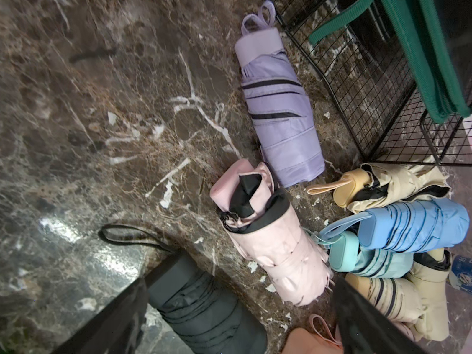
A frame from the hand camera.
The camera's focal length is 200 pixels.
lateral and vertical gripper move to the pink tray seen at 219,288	not visible
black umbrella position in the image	205,306
